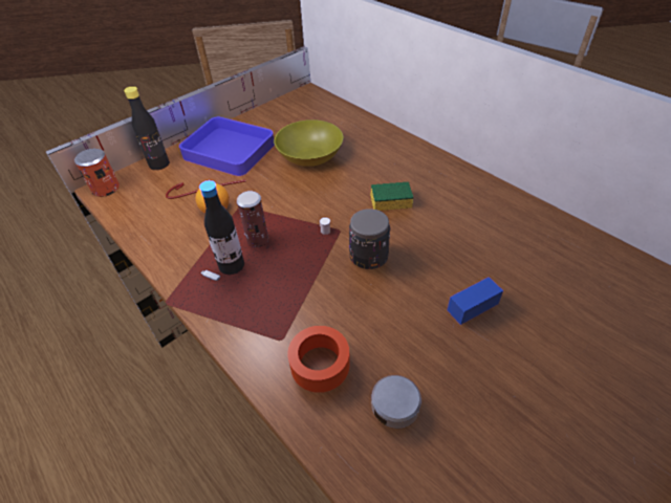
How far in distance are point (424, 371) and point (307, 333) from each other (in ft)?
0.749

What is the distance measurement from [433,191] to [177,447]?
47.79 inches

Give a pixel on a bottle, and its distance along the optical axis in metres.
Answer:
[221,232], 0.938 metres

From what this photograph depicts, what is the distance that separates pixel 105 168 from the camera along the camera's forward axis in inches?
47.10

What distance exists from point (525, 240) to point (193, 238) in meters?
0.794

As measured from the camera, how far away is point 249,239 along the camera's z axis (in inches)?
42.17

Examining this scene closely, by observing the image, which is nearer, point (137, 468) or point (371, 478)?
point (371, 478)

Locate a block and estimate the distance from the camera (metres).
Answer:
(474,300), 0.906 metres

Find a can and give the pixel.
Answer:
(395, 401)

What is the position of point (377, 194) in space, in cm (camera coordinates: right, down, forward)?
(10.7, -14.3, 115.1)

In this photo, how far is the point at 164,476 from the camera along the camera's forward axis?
1515 millimetres

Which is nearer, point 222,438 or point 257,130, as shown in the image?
point 257,130

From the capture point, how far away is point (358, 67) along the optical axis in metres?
1.424

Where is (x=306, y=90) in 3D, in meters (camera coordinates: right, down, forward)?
(-0.101, -0.563, 1.605)

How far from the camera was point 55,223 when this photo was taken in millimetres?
2390

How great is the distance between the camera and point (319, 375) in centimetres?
80.4

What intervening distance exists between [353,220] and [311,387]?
1.171 feet

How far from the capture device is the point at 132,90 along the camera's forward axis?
3.815ft

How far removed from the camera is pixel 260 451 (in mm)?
1559

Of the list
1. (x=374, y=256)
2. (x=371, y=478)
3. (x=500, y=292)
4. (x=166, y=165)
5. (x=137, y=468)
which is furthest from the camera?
(x=137, y=468)
